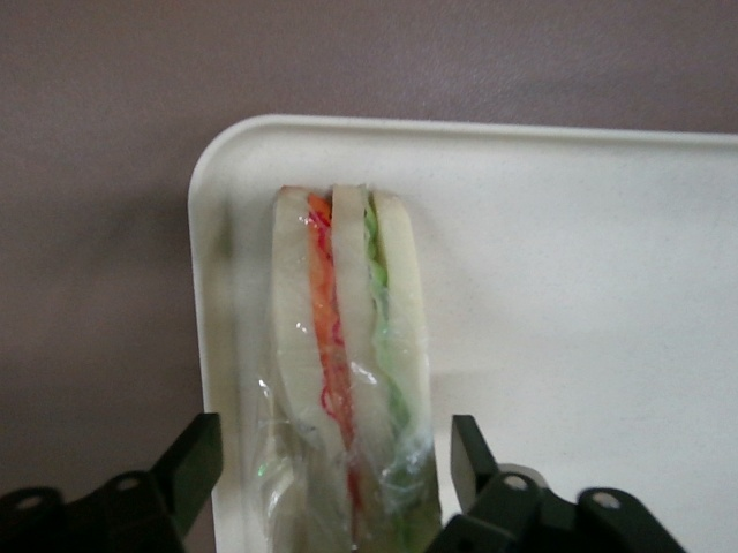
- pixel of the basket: can't see any basket
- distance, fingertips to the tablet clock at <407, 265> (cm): not in frame
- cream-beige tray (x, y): <577, 288>
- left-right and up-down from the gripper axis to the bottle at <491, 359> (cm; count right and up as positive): no bottle visible
